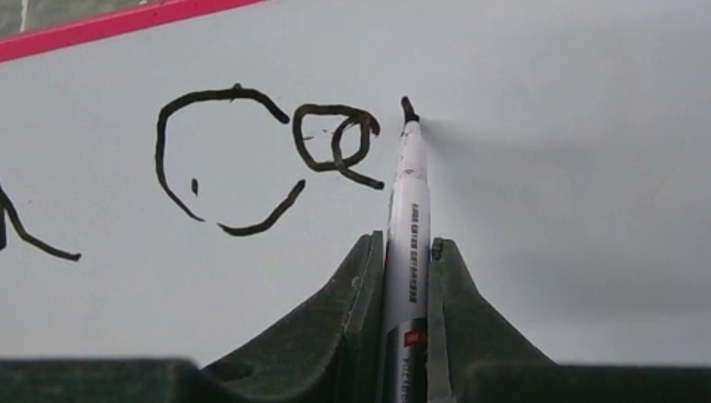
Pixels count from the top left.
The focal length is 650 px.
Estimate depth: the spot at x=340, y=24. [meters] Close to 0.178m.
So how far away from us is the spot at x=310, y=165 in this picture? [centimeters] Maybe 19.9cm.
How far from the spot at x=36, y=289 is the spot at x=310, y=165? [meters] I'd say 0.103m.
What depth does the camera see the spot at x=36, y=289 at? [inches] 8.9in from the camera.
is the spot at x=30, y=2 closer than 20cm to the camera no
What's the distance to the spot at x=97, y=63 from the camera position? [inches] Close to 7.4in.
